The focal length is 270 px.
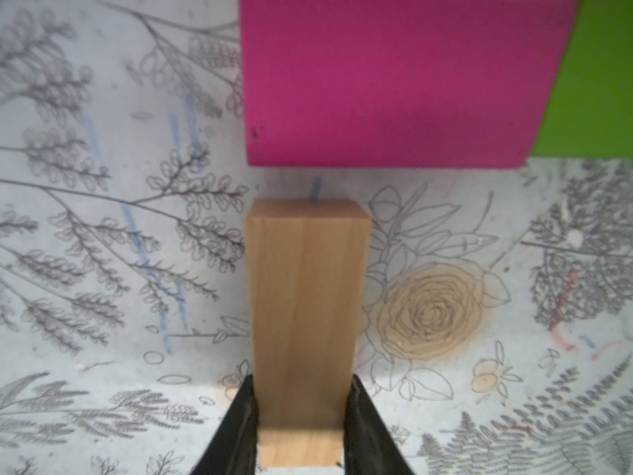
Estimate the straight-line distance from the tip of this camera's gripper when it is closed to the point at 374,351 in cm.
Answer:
2.9

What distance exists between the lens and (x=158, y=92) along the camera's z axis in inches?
2.32

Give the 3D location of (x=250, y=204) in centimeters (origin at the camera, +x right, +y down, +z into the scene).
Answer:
(-1.8, -0.8, 7.2)

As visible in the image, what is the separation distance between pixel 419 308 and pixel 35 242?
116 mm

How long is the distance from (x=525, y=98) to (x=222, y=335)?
9.8 cm

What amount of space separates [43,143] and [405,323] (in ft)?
0.370

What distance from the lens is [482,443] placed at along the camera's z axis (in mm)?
128

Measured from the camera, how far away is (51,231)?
0.068m

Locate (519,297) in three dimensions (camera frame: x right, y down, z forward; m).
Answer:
(0.069, 0.019, 0.095)

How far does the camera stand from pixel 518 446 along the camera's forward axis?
132 mm

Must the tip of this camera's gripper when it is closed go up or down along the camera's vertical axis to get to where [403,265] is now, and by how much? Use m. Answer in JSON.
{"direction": "up", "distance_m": 0.042}

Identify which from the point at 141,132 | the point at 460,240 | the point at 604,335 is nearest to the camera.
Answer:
the point at 141,132

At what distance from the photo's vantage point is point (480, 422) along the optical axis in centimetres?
12.1

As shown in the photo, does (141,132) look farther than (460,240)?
No

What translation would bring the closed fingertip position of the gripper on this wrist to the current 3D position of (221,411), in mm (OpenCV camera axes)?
(-32, 13, 6)

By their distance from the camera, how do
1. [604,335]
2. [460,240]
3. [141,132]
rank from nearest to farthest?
[141,132] < [460,240] < [604,335]

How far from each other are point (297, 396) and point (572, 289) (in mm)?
99

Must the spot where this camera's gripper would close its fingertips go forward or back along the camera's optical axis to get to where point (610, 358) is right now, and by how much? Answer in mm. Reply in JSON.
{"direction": "forward", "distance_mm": 18}

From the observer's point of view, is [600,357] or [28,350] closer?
[28,350]

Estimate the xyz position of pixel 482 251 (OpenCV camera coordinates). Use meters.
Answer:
(0.051, 0.004, 0.086)

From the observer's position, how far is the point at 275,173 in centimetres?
6.9

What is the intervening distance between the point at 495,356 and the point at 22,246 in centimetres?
15.8

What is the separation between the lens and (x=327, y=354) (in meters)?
0.077

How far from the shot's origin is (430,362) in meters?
0.103

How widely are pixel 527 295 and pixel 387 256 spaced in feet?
0.175

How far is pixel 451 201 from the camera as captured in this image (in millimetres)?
78

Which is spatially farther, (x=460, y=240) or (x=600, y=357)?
(x=600, y=357)
